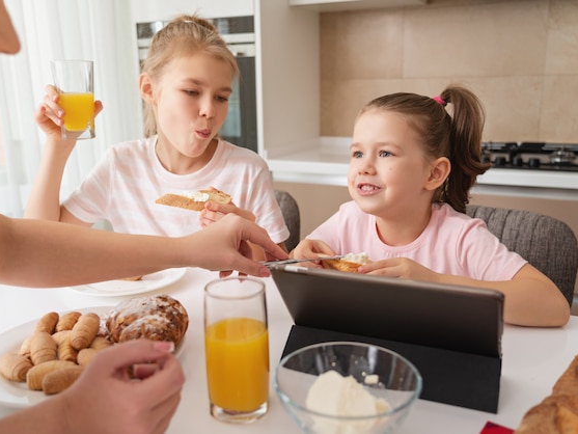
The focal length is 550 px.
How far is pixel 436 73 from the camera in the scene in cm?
304

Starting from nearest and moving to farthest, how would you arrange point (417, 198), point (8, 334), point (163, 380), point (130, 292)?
point (163, 380)
point (8, 334)
point (130, 292)
point (417, 198)

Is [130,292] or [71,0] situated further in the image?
[71,0]

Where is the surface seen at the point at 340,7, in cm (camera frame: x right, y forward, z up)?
(28, 297, 112)

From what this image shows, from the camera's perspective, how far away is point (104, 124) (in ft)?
9.65

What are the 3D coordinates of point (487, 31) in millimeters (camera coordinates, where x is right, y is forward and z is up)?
(1031, 2884, 963)

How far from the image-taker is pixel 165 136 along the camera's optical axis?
1.88 meters

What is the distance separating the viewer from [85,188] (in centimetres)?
186

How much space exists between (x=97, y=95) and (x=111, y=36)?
0.33 m

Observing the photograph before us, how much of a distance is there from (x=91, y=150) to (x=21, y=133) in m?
0.43

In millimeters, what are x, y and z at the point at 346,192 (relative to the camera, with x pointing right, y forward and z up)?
(272, 2648, 116)

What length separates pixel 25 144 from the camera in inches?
97.5

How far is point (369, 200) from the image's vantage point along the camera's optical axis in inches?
55.5

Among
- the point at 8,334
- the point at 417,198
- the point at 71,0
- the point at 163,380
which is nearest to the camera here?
the point at 163,380

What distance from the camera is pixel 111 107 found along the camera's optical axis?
9.76 feet

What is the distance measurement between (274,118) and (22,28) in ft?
4.02

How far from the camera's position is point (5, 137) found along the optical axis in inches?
92.9

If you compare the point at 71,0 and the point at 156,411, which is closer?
the point at 156,411

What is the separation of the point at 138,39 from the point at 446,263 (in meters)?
2.23

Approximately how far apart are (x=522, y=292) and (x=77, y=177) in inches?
89.9

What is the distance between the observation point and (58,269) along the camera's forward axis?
1.03 metres

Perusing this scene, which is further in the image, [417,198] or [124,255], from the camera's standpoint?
[417,198]

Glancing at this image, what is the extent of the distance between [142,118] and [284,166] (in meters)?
0.89
